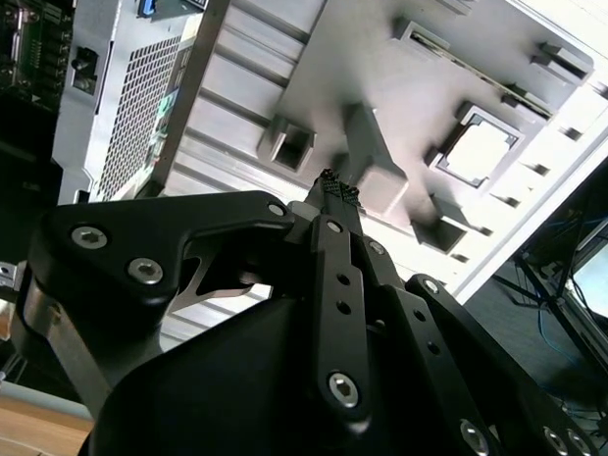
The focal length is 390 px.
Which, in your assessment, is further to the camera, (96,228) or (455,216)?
(455,216)

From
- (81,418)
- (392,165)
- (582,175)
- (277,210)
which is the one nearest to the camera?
(277,210)

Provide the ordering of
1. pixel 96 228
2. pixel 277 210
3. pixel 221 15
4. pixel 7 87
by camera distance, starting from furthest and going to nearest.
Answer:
1. pixel 7 87
2. pixel 221 15
3. pixel 277 210
4. pixel 96 228

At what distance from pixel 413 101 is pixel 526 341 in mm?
1701

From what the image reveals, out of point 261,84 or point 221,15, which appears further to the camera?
point 261,84

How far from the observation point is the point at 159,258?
0.077m

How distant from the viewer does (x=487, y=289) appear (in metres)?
1.530

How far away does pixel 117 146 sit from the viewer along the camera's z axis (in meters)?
0.236

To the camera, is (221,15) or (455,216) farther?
(455,216)

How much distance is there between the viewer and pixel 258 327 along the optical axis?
3.06 inches

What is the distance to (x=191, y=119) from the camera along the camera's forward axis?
35.4 cm

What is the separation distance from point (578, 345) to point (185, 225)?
1.185m

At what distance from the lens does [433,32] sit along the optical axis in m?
0.305

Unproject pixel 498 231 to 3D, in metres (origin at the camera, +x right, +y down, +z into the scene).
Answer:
(0.206, 0.004, 0.411)

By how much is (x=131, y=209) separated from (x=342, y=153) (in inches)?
11.59

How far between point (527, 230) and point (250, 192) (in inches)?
15.19

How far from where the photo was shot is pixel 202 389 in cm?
6.0

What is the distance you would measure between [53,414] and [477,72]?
3.313 feet

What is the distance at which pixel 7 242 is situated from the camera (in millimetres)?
256

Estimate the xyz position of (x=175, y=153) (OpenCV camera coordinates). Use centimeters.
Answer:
(-11.8, -6.8, 35.5)

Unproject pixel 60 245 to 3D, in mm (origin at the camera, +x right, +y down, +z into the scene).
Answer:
(-44, 3, 69)

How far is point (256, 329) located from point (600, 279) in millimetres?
1610

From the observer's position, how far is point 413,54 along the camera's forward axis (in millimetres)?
315
